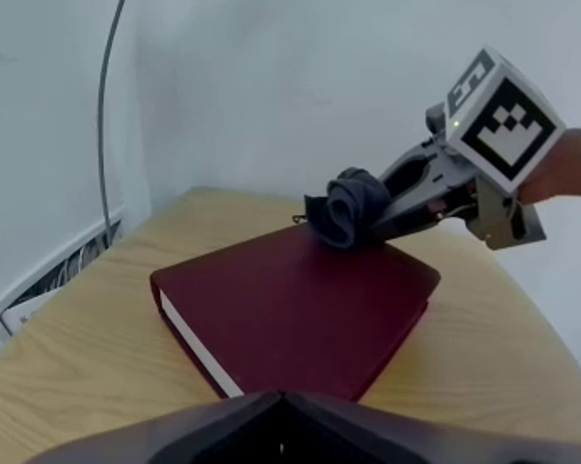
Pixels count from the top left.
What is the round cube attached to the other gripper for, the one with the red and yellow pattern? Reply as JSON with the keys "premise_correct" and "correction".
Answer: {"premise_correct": false, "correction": "The cube is not round and has no red and yellow pattern; it has flat faces with black and white square markers."}
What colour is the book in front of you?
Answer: The book is dark red, or maroon.
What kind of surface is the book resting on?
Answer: It is resting on a light wooden tabletop.
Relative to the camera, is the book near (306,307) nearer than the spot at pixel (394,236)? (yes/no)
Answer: Yes
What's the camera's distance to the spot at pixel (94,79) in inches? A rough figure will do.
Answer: Approximately 13in
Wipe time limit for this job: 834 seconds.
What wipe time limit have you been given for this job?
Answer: My wipe time limit for this job is 834 seconds.
